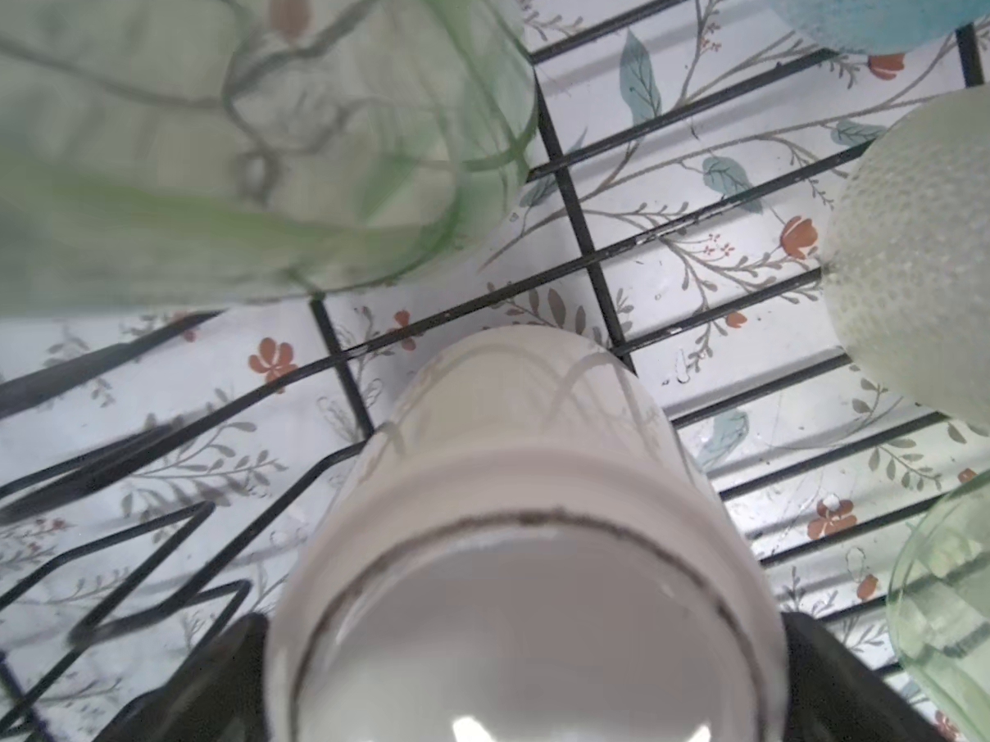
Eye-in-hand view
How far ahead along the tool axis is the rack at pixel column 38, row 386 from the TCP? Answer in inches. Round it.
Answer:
4 in more.
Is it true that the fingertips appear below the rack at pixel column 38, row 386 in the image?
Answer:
Yes.
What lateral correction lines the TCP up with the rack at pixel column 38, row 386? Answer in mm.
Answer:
Just about 165 mm left.
